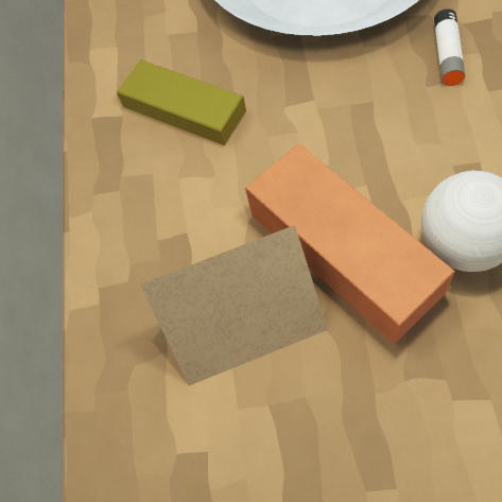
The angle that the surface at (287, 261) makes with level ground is 52 degrees.
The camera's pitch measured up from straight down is 27 degrees.
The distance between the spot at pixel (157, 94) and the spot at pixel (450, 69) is 23.1 cm.
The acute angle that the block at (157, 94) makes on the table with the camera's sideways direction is 28 degrees.
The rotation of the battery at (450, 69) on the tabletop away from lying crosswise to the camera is 88 degrees.
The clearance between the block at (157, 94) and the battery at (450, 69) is 15.8 cm.
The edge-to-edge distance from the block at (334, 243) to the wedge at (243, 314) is 0.5 cm.
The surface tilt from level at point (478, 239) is 49 degrees.
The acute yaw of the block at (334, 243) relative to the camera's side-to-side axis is 48 degrees.
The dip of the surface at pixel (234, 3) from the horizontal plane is 37 degrees.
